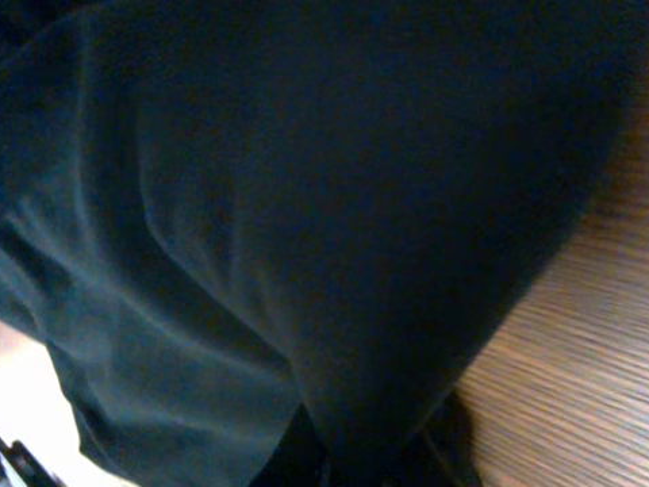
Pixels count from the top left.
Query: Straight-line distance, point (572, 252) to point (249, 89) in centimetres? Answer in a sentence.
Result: A string stretched from point (572, 252) to point (249, 89) would measure 8.7 centimetres.
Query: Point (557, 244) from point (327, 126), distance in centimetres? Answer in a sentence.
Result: A string stretched from point (557, 244) to point (327, 126) would measure 5.8 centimetres.
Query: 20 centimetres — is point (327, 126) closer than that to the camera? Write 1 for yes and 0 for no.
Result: 1
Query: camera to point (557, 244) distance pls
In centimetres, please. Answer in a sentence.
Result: Measured from the camera, point (557, 244) is 8.8 centimetres away.
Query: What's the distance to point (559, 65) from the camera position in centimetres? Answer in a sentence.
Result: Point (559, 65) sits 7.5 centimetres from the camera.
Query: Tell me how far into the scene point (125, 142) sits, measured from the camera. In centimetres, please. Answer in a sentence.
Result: In camera coordinates, point (125, 142) has a depth of 15.2 centimetres.
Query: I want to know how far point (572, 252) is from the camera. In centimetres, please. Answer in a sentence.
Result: Point (572, 252) has a depth from the camera of 8.7 centimetres.
